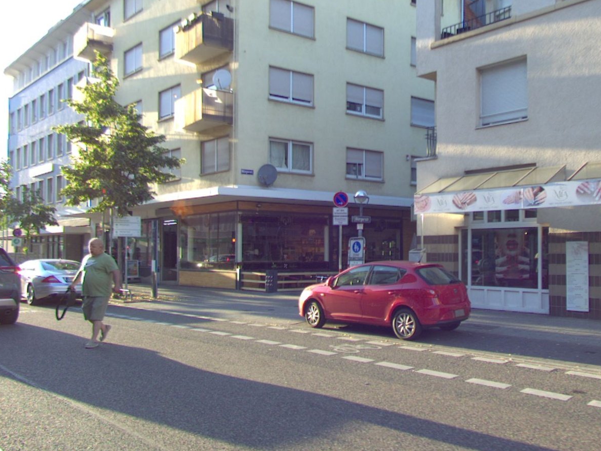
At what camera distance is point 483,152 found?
1323cm

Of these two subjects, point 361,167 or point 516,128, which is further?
point 361,167

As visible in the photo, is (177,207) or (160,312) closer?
(160,312)

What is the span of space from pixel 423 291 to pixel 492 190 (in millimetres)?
3998

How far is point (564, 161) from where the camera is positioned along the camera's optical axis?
11.6 m

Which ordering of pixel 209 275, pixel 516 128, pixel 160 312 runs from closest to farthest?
pixel 516 128, pixel 160 312, pixel 209 275

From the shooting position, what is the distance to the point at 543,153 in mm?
12012

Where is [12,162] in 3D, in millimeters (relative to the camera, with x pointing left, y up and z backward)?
(23731, 5005, -45085)

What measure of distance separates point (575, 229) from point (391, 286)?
5.21 metres

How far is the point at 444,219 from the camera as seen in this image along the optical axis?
1407 cm

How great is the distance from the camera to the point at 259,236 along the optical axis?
27.3m

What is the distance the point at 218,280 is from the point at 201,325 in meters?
10.4

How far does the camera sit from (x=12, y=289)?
418 inches

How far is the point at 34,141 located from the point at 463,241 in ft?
119

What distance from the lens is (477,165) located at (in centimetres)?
1336

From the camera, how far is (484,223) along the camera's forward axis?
13350mm

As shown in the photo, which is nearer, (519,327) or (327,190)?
(519,327)

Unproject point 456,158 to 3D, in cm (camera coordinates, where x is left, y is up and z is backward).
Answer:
(-436, 181, -1382)

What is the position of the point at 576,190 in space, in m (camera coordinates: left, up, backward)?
(-5.84, 0.72, -10.18)

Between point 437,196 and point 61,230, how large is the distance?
2558 centimetres

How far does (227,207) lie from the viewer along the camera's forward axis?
21.9 metres

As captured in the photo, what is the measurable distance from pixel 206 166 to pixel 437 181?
490 inches

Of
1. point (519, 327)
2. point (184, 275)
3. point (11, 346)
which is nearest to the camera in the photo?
point (11, 346)
